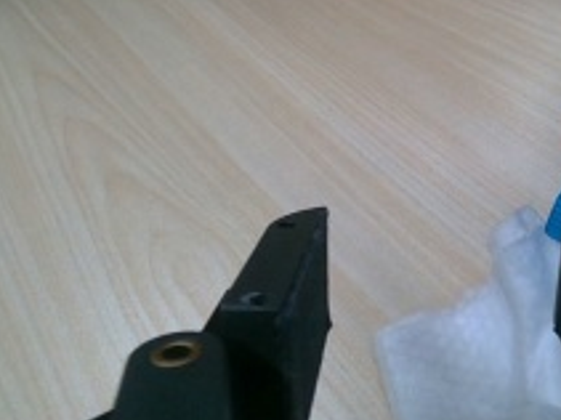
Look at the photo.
distance from the crumpled white wipe at (490, 397) to the spot at pixel (46, 102) (millimetres) = 214
farther item, the crumpled white wipe at (490, 397) vs the spot at pixel (269, 112) = spot at pixel (269, 112)
estimated depth of the spot at pixel (394, 14) (millimetres) = 222
